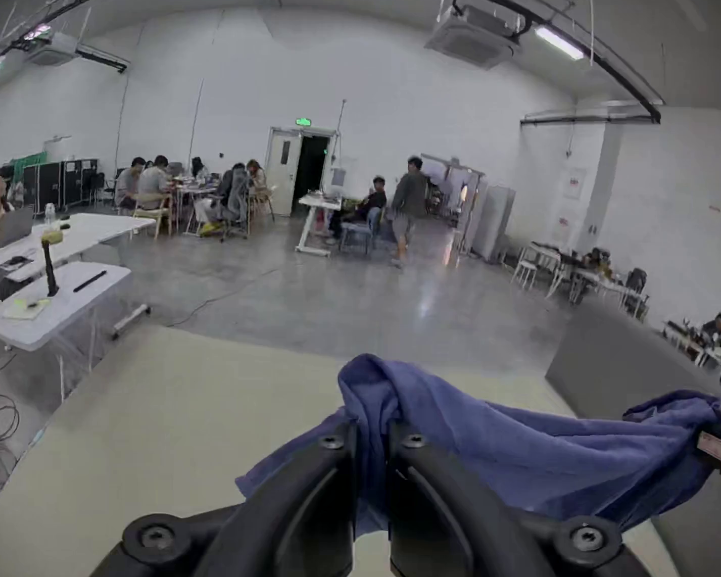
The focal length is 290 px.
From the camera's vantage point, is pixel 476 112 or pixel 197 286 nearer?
pixel 197 286

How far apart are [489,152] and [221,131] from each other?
6.490 meters

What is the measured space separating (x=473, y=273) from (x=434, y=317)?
8.343 ft

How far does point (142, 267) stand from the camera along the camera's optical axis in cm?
269.7

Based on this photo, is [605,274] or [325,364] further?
[605,274]

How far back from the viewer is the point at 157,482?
489mm

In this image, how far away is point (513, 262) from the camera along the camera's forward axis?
22.124 ft

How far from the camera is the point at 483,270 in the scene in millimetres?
5523

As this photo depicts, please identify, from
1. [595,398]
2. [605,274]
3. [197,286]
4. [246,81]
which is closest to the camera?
[595,398]

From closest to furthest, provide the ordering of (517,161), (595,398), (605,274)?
(595,398)
(605,274)
(517,161)

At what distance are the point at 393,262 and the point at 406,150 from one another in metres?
3.209

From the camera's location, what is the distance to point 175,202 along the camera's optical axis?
3.964 m

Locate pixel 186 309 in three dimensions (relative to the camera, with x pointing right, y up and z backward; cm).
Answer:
(-148.5, -16.9, -216.7)

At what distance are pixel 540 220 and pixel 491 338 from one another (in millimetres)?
6094

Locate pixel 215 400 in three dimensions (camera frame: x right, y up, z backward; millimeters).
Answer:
(-467, -356, -808)

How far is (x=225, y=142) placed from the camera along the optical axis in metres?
5.730

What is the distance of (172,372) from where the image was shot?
0.861m

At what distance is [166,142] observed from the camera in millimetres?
5500

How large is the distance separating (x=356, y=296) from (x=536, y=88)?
757.9 cm

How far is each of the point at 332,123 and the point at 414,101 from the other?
197.0cm

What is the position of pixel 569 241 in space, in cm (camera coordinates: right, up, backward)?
(550.2, 129.2, -623.5)

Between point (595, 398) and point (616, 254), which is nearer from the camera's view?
point (595, 398)

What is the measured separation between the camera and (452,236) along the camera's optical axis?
7596 millimetres
